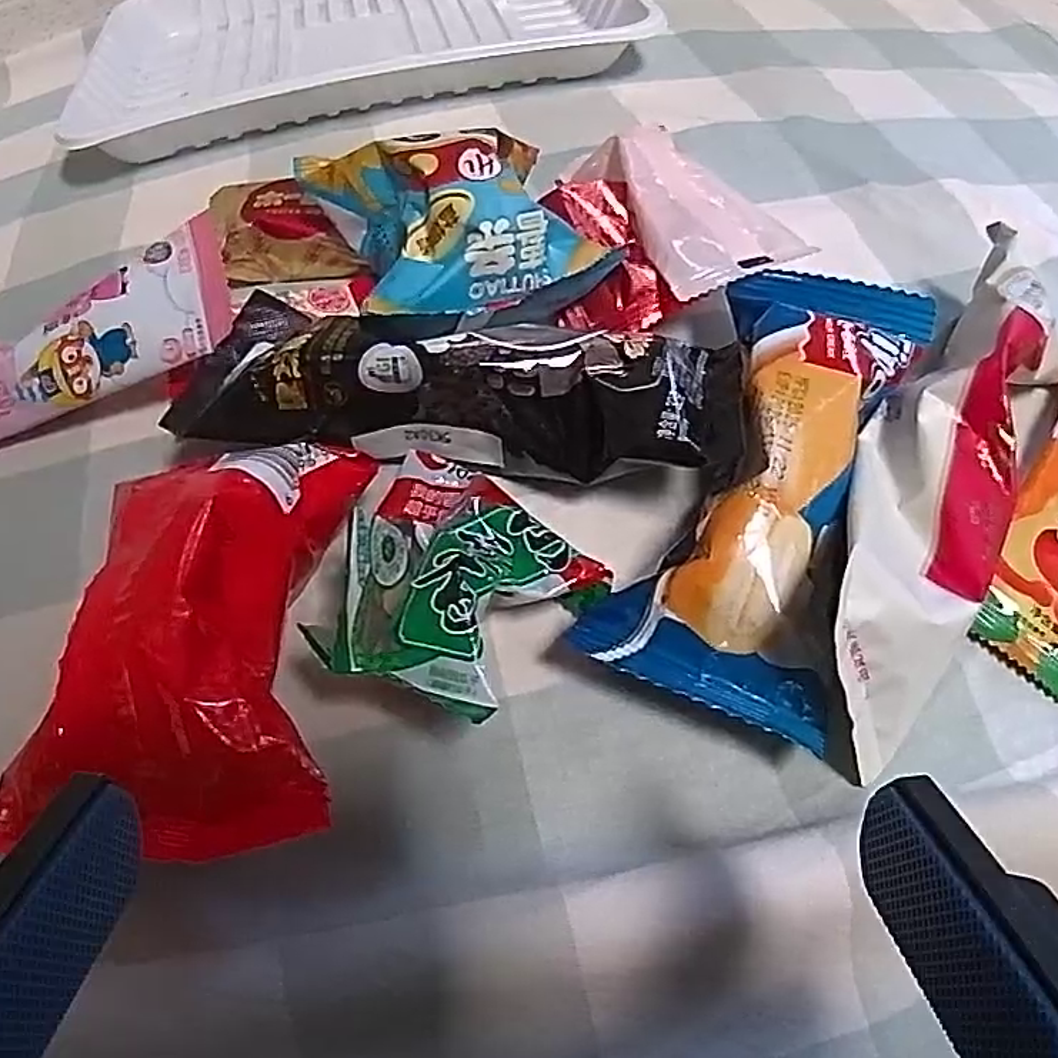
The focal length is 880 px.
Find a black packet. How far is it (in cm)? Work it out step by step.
Location: (529, 401)
Edges: (449, 460), (463, 331)
Span in pixels = √((463 - 449)² + (460 - 331)²) = 130 px
True span ≈ 3.3 cm
Distance from the camera = focal length · true span / span in pixels = 880 · 3.3 / 130 = 22.3 cm
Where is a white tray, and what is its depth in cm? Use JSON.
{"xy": [259, 47], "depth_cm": 41.8}
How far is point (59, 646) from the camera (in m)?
0.209
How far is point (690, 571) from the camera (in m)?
0.182
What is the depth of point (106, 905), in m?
0.093
